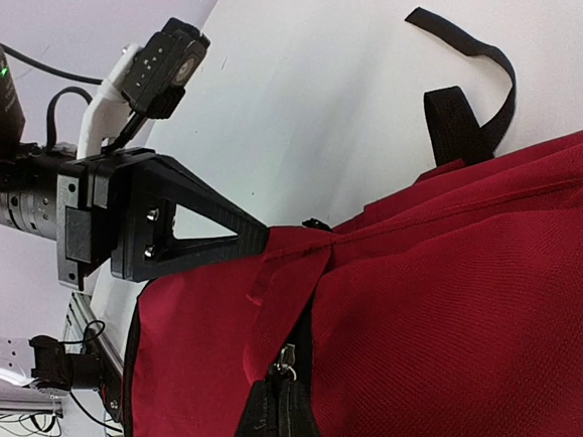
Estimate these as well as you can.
**Question:** What is the depth value of point <65, 359>? Answer in a sentence.
**Answer:** The camera is separated from point <65, 359> by 440mm.

**Question:** Range to point <101, 4>? Answer in a sentence.
**Answer:** Point <101, 4> lies at roughly 482mm from the camera.

**Question:** Between point <101, 4> and point <145, 354>, how far is it? Answer in a sentence.
**Answer:** A straight line from point <145, 354> to point <101, 4> would be 598mm long.

**Question:** Along the viewing direction, how far away is point <281, 254>? Answer in a sentence.
**Answer:** Judging by eye, point <281, 254> is 177mm from the camera.

**Question:** Report the depth value at point <145, 354>. Answer in a sentence.
**Answer:** The estimated depth of point <145, 354> from the camera is 243mm.

**Question:** Give me the direct distance from point <561, 131> to point <170, 293>. Answer in a sentence.
**Answer:** The distance from point <561, 131> to point <170, 293> is 326mm.

**Question:** I'd like the distance from the camera to point <561, 131>. Answer in a sentence.
**Answer:** The photo places point <561, 131> at a depth of 211mm.

